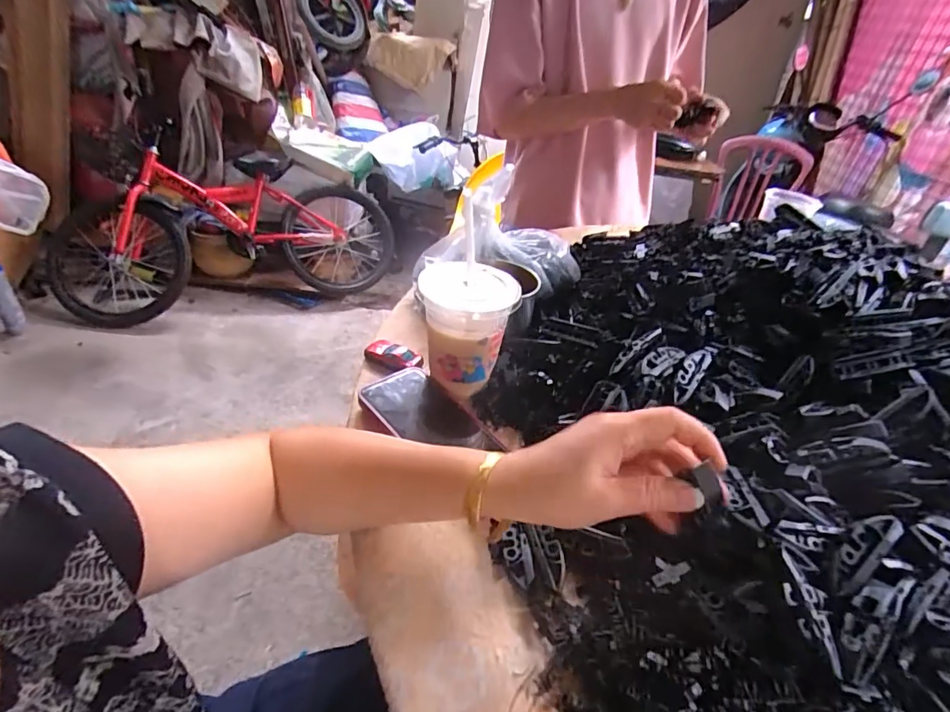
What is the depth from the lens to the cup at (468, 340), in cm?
47.5
